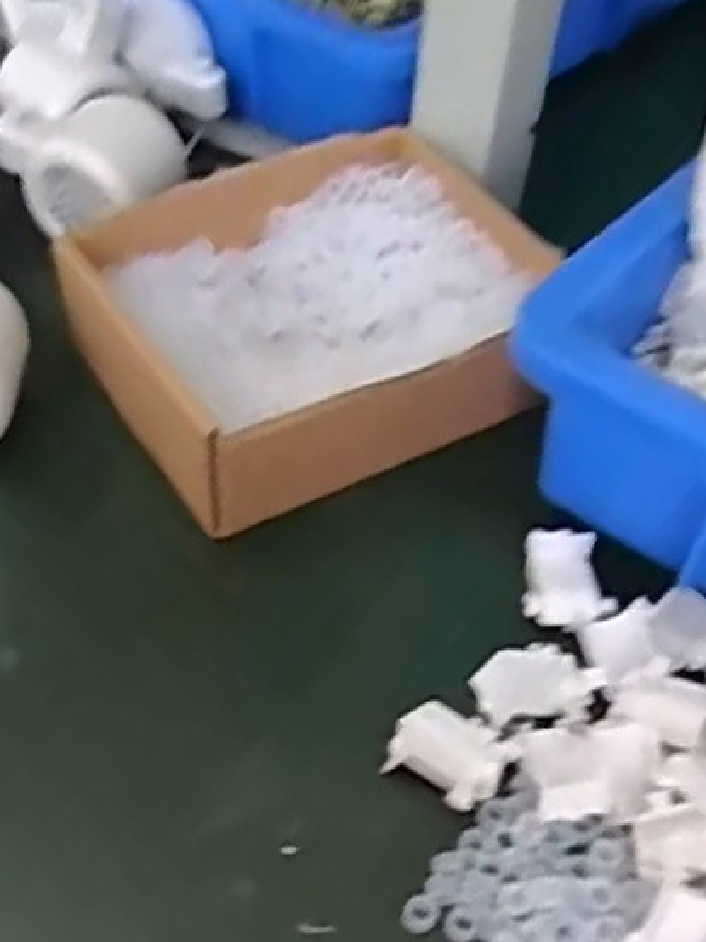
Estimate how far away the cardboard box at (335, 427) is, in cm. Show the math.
Opposite edges: (129, 431), (560, 251)
Actual span ≈ 18.6 cm
Apparent span = √((560 - 129)² + (431 - 251)²) = 467 px
Focal length ≈ 1120 px
Depth = focal length · actual span / apparent span = 1120 · 18.6 / 467 = 44.6 cm
